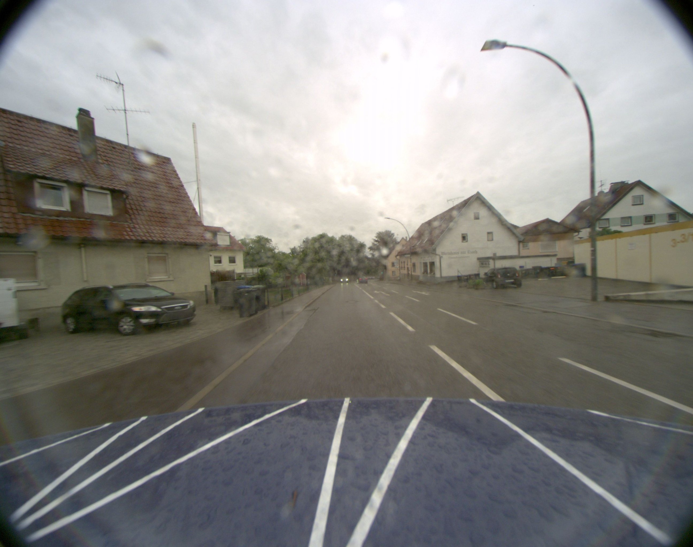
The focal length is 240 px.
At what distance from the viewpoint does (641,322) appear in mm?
6677

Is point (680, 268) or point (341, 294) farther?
point (341, 294)

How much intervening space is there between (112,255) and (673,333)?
1861cm

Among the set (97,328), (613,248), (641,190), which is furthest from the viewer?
(641,190)

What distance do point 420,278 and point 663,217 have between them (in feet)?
92.8

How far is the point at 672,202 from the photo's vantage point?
28.0m

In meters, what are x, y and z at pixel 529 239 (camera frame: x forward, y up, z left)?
(28.73, 4.28, -21.40)

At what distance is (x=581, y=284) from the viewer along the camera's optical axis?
51.1 ft

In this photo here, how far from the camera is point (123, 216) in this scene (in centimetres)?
1146

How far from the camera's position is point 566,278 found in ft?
64.5

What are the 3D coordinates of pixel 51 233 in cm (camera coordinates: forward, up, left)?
(898, 156, 1096)

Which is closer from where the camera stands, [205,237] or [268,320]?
[268,320]

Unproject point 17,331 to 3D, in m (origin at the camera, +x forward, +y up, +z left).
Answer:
(6.65, -1.50, 9.03)

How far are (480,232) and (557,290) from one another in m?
16.6

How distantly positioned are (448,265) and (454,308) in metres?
19.9

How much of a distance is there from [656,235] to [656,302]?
7346mm

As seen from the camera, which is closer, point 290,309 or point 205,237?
point 290,309

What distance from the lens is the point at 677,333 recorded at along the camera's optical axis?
18.4 ft

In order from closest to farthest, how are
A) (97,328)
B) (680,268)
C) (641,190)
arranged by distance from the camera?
(97,328) < (680,268) < (641,190)

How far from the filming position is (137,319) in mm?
6681

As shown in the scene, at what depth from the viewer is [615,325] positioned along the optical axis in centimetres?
660

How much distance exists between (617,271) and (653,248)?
3.42 m

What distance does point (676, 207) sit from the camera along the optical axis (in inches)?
1103
